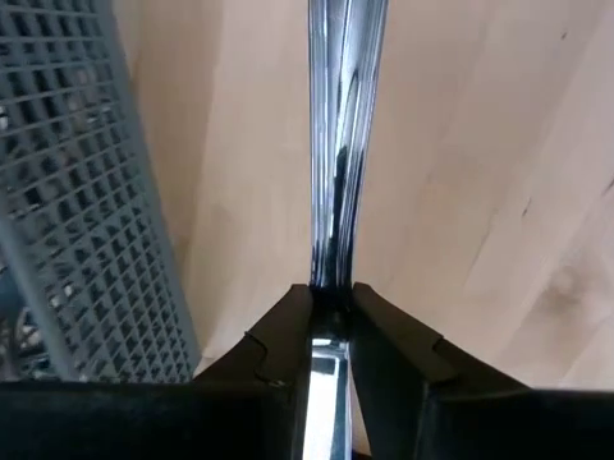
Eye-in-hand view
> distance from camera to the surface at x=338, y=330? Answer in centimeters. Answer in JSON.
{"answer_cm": 9.7}
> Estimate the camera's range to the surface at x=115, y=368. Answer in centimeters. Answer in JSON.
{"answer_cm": 21.6}
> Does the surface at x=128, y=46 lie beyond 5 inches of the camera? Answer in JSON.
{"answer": true}
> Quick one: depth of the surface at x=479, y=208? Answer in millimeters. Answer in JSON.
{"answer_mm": 258}
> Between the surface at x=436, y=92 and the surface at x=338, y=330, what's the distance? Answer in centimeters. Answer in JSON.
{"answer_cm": 17.9}
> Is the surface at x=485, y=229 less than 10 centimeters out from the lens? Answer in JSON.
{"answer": false}
